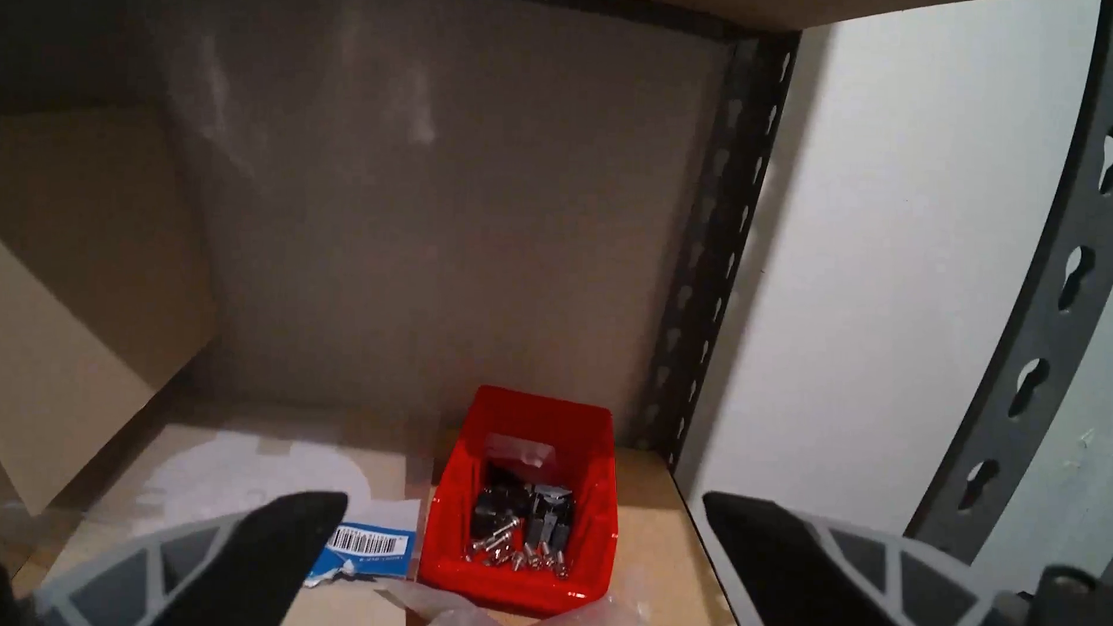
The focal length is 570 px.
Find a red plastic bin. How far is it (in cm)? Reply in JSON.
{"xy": [575, 429], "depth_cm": 43.7}
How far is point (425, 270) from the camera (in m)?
0.481
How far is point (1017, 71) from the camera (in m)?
0.423
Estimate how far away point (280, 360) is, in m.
0.510
